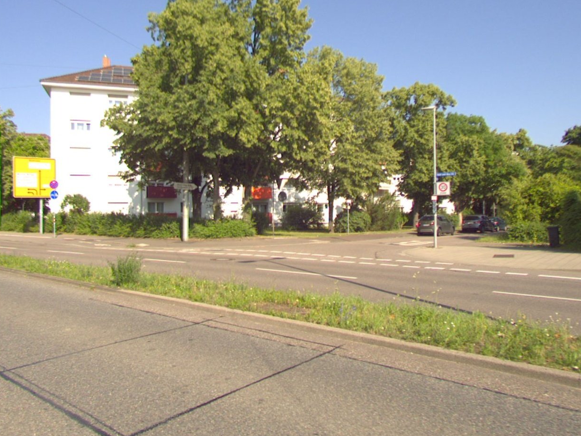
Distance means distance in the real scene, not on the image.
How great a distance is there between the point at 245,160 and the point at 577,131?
33.9m

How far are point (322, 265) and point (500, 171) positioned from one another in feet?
147

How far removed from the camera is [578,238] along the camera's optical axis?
18.4m

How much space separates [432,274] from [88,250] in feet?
50.1

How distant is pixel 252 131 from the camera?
73.0ft

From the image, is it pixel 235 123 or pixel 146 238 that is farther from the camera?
pixel 146 238

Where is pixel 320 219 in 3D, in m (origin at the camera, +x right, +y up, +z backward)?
(2.85, -0.16, -45.20)

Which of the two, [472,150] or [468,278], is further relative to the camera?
[472,150]

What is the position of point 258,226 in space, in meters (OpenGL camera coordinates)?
(-2.10, -0.54, -30.43)

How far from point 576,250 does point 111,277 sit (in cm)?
1638

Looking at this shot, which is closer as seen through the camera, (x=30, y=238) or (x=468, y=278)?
(x=468, y=278)

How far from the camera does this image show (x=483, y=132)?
56.4m

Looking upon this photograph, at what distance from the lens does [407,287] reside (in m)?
9.79

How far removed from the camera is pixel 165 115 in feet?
71.3

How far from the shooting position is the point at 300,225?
4577cm

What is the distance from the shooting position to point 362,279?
10.8 meters

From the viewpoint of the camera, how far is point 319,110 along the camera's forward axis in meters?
24.0

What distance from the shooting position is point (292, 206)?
1842 inches

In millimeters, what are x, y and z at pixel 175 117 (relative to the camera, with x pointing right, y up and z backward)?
(-5669, 4818, -22796)

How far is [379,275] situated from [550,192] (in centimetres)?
2000

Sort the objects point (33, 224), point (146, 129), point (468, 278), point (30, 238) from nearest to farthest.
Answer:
point (468, 278), point (146, 129), point (30, 238), point (33, 224)

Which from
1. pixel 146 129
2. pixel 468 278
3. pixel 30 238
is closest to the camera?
pixel 468 278

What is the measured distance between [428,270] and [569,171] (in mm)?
25701
